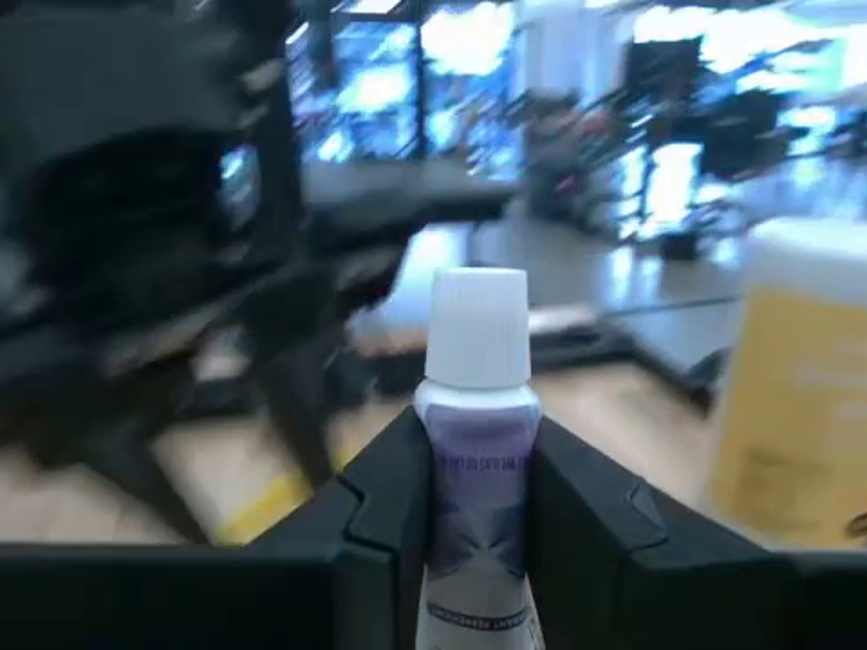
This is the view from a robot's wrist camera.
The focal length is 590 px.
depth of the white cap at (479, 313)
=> The white cap at (479, 313) lies at roughly 89 mm from the camera.
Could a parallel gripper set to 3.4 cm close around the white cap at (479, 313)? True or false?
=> true
